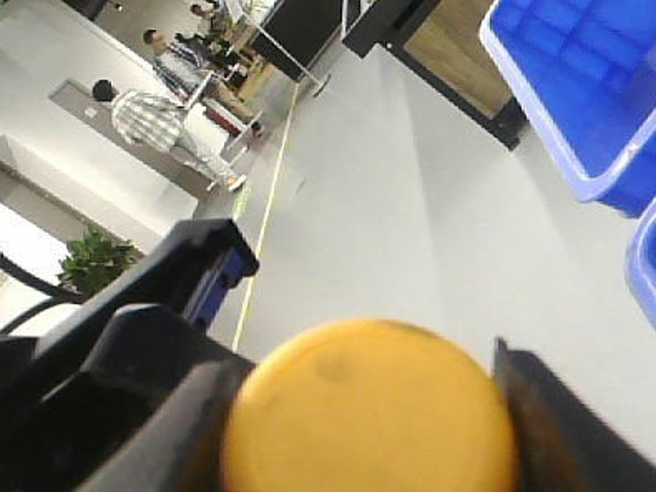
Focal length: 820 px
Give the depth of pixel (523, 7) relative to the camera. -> about 79.1 cm
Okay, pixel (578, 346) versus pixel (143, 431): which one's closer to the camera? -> pixel (143, 431)
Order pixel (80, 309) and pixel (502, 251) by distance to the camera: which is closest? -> pixel (80, 309)
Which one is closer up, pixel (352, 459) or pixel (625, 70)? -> pixel (352, 459)
